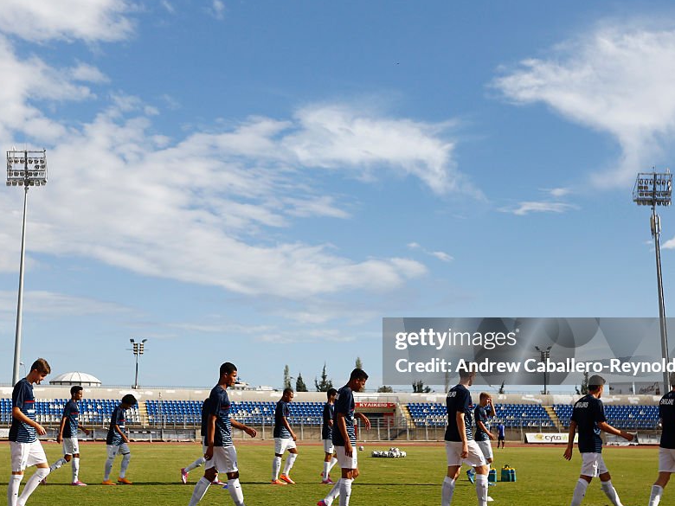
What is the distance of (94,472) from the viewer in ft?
72.9

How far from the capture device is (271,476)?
21718 mm

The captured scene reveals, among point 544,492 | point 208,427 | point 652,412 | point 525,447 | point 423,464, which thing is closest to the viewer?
point 208,427

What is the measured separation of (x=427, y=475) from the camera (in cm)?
2300

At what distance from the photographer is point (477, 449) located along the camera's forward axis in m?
12.1

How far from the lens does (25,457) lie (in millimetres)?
11462

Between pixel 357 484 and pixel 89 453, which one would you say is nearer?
pixel 357 484

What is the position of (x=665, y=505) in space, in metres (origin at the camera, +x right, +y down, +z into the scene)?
(6.28, 4.85, 14.97)

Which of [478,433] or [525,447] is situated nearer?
[478,433]

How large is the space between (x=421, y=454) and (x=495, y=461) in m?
6.52

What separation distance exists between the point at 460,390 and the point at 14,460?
6.99 m

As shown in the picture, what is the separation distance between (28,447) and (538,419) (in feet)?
196

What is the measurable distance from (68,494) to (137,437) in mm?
39326

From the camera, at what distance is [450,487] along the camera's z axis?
12.1 m

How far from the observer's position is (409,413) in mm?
66703

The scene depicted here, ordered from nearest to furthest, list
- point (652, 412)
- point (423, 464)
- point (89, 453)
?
point (423, 464) < point (89, 453) < point (652, 412)

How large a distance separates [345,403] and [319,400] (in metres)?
56.5

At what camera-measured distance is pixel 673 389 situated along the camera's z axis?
13.0 meters

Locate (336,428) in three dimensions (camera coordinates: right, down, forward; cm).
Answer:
(-2, 269, 1167)

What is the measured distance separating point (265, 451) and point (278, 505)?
24.1 meters

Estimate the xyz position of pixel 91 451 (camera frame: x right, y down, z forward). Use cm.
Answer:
(-1224, 987, 3732)

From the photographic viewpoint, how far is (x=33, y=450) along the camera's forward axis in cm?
1171

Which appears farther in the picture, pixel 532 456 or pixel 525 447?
pixel 525 447
